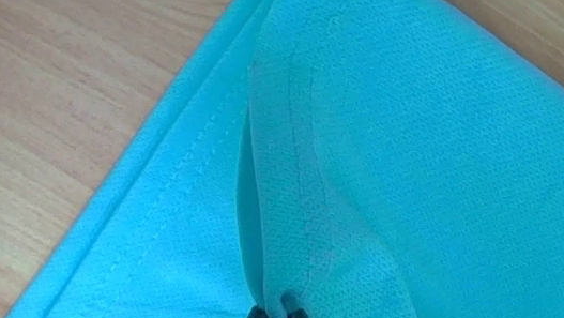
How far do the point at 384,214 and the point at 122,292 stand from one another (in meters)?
0.09

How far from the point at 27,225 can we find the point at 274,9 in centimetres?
9.8

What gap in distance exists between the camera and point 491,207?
0.701 feet

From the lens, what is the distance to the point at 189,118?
207 millimetres

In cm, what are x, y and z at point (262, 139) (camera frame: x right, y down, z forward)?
(-0.6, -0.5, 20.6)

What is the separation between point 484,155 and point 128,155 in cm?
10.6

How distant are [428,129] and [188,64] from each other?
73 mm

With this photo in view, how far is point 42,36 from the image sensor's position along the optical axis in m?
0.20

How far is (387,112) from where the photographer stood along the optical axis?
20.7cm

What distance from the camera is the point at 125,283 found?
215 millimetres

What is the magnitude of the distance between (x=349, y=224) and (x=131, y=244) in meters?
0.07

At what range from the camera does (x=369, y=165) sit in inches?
8.24

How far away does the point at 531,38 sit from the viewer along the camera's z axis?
0.21 metres

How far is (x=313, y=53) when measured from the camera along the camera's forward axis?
204mm

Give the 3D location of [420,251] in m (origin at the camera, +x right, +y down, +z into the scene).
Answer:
(0.043, 0.029, 0.215)

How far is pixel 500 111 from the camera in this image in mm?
209

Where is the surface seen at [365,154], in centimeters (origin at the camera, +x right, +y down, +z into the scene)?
(2.5, -0.1, 20.9)

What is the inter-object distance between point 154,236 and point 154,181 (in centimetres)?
1.7
